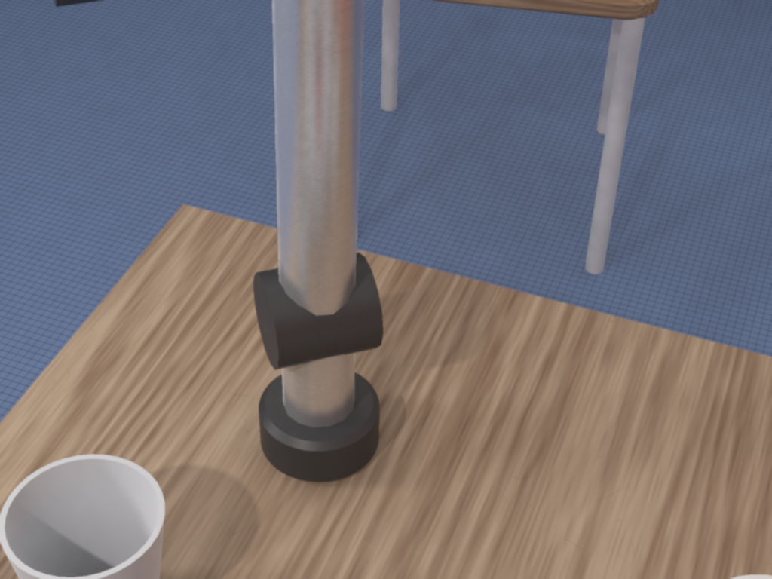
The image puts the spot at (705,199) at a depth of 2.15 metres.
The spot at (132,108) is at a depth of 2.32 metres.
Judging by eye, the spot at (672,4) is 2.64 metres from the camera.
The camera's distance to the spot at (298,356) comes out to 0.72 metres.
